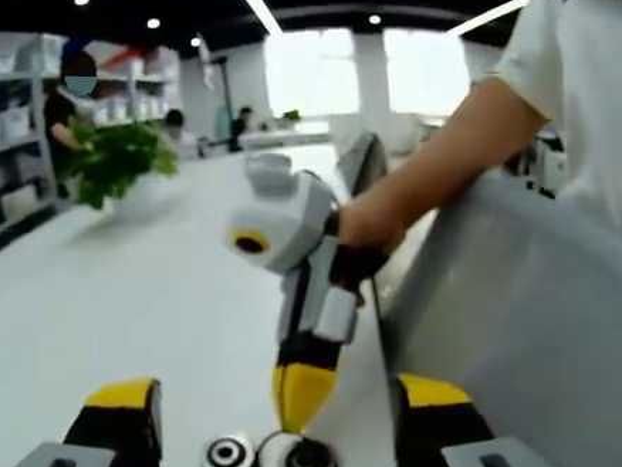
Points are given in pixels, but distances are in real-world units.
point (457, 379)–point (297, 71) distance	526.4 cm.
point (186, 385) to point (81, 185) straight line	71.2 cm.
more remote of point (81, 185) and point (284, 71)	Point (284, 71).
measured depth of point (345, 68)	457.6 cm.
